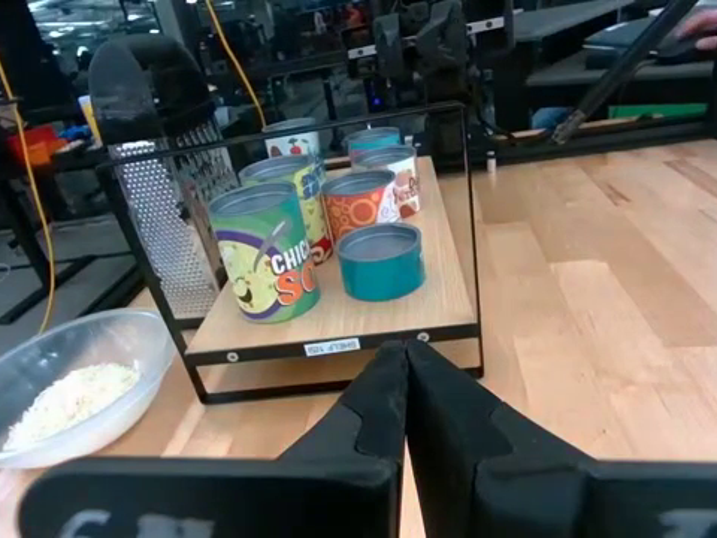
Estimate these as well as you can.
> For this image, determine the depth of pixel <407, 165>. Answer in a sentence.
In this image, the depth of pixel <407, 165> is roughly 456 mm.
> How far is pixel <483, 160> away from pixel <436, 305>? Answer in a sentence.
A straight line from pixel <483, 160> to pixel <436, 305> would be 444 mm long.
> Estimate depth: pixel <483, 160>. Tell me briefly.
The distance from the camera to pixel <483, 160> is 713 mm.
> What distance is pixel <236, 425> from the camera at? Tell me briefly.
Looking through the camera, pixel <236, 425> is about 328 mm away.
> Pick the farther one: pixel <139, 404> or pixel <35, 142>. Answer in a sentence.
Of pixel <139, 404> and pixel <35, 142>, the more distant from the viewpoint is pixel <35, 142>.
> what depth is pixel <436, 305> at
Answer in a sentence.
From the look of it, pixel <436, 305> is 330 mm from the camera.
> Estimate the true distance between pixel <33, 368> and pixel <236, 425>. Tell me briefly.
The distance of pixel <33, 368> from pixel <236, 425> is about 176 mm.
